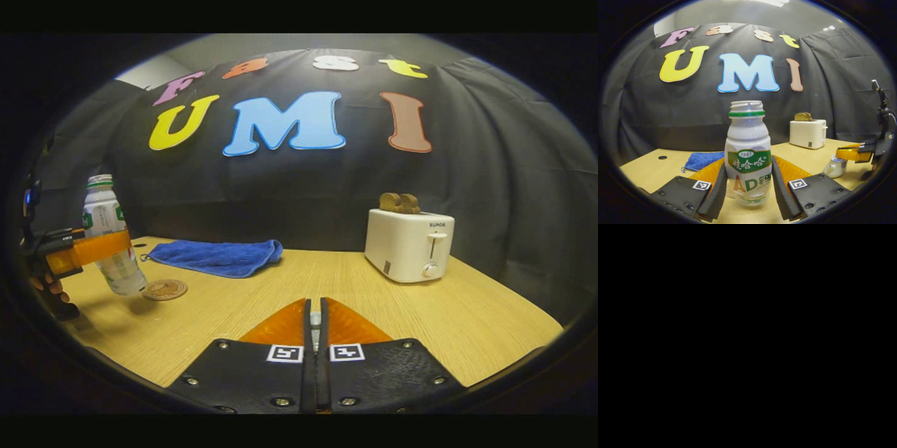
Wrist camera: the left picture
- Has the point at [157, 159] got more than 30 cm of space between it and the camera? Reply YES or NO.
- YES.
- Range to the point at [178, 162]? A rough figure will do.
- 58 cm.
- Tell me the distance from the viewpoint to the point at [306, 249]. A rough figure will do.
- 58 cm.
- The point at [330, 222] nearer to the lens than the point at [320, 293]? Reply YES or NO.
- NO.
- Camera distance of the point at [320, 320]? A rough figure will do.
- 10 cm.
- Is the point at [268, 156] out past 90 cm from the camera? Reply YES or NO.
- NO.
